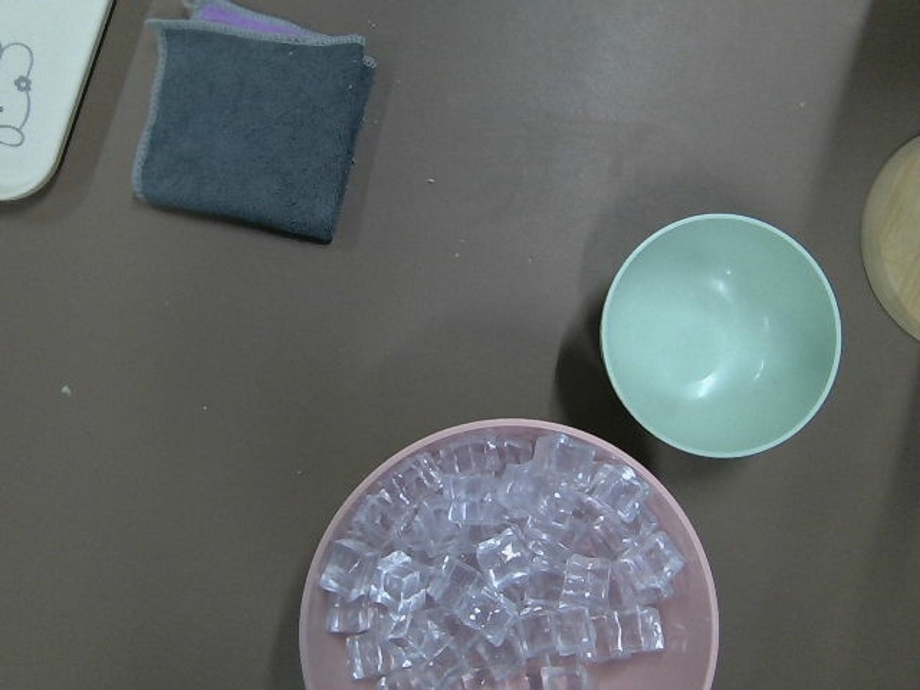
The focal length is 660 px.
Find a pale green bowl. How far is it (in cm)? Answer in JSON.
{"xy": [720, 322], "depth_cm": 41.2}
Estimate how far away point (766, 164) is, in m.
0.429
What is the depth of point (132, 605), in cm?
39.9
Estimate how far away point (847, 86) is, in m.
0.433
